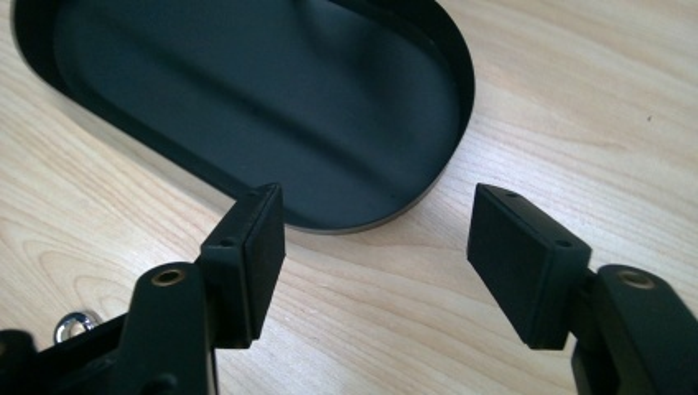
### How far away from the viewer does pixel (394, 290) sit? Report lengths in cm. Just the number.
19.5

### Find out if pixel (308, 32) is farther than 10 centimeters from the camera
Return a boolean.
true

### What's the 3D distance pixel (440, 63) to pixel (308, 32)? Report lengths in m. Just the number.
0.087

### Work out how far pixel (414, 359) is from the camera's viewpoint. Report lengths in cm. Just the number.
18.7

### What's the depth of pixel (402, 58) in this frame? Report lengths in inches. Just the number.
8.7

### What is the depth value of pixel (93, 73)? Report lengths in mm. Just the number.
242

